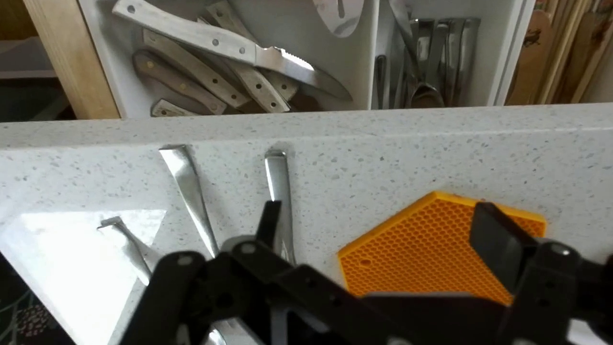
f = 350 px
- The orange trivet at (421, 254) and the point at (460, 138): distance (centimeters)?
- About 10.8 centimeters
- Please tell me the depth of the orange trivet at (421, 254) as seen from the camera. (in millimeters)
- About 294 millimeters
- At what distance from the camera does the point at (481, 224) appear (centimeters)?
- About 15.1 centimeters
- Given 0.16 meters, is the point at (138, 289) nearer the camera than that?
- No
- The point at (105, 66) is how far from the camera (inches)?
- About 12.4 inches
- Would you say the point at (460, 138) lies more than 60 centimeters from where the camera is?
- No
